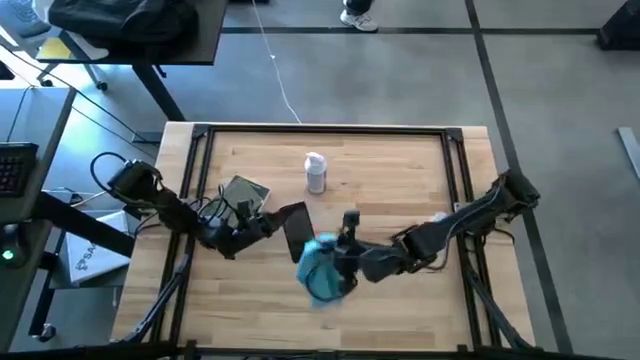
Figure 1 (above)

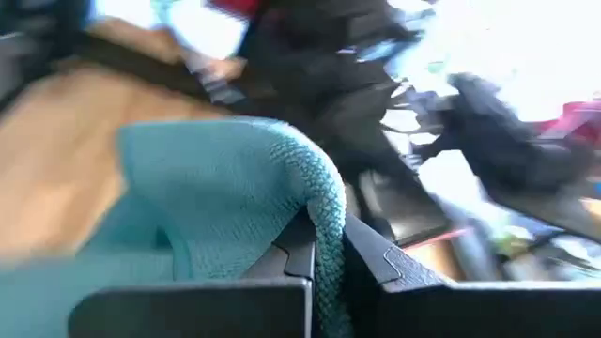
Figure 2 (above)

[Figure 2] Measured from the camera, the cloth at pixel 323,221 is 0.086 m away.
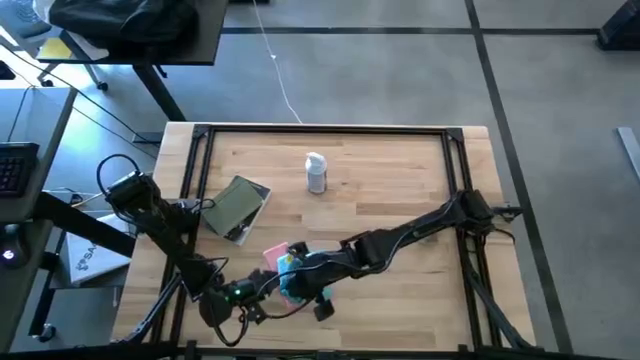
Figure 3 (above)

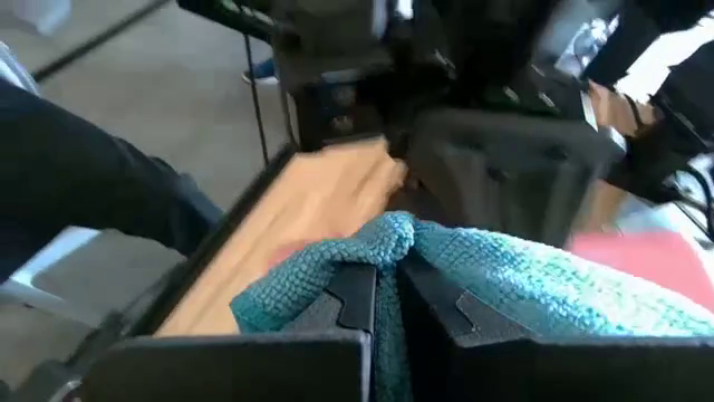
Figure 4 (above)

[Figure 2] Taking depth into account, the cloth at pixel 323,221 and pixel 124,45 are 0.577 m apart.
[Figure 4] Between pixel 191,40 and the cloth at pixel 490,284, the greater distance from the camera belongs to pixel 191,40.
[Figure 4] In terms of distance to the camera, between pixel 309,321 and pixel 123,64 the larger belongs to pixel 123,64.
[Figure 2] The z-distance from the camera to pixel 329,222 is 0.088 m.
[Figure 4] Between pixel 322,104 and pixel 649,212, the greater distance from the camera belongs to pixel 649,212.
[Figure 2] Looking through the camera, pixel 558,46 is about 2.228 m away.
